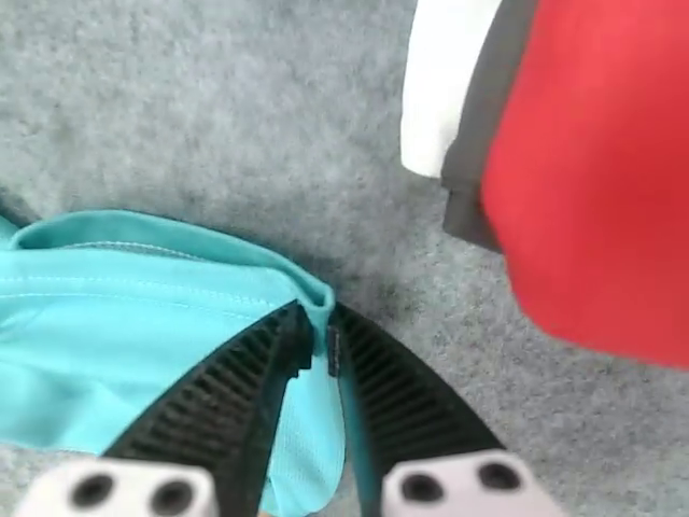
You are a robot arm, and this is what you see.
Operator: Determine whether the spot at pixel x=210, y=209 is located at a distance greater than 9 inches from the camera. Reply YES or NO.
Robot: NO
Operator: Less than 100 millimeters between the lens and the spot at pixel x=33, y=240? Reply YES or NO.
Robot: NO
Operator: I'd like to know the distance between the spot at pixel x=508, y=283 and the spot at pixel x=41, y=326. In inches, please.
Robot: They're about 5.7 inches apart.
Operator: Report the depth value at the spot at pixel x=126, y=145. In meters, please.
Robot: Close to 0.137 meters.
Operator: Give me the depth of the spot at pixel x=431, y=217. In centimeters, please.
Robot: I'd say 14.2 centimeters.
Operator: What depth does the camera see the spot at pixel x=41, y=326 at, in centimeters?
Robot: Maybe 15.0 centimeters.
